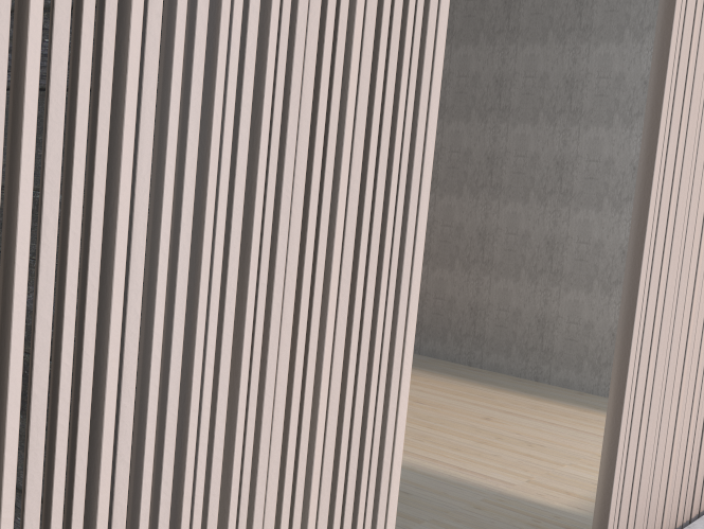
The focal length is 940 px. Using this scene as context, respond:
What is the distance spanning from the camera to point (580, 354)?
19.0 feet

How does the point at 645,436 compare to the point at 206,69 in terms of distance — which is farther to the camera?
the point at 645,436

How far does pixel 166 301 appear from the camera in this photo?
1.15 metres

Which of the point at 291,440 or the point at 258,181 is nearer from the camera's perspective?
the point at 258,181

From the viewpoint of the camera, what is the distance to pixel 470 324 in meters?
6.27

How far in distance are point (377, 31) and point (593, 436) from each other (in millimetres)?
3749

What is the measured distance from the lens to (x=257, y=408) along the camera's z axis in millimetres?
1260

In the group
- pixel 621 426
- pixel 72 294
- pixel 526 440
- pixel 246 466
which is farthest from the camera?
pixel 526 440

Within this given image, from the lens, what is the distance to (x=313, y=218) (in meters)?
1.27

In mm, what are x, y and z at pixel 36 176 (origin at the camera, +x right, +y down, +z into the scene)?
(-647, -180, 1936)

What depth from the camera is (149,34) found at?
3.37 ft

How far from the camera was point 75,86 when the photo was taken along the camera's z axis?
0.98 m

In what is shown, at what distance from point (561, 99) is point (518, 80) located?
0.34 m

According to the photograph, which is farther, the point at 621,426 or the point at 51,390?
the point at 621,426

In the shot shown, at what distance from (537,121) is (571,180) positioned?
45cm

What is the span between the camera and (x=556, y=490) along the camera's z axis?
376cm

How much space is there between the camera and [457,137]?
632cm

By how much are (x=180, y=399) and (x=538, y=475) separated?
3.03 meters

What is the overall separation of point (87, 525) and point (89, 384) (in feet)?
0.60

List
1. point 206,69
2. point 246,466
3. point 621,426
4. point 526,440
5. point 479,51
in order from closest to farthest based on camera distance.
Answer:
point 206,69, point 246,466, point 621,426, point 526,440, point 479,51

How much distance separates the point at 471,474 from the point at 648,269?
72.4 inches

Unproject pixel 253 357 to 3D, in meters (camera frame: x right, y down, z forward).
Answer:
(-0.13, 0.12, 1.22)

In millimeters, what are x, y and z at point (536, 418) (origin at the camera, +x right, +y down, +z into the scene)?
(979, 816, 4968)
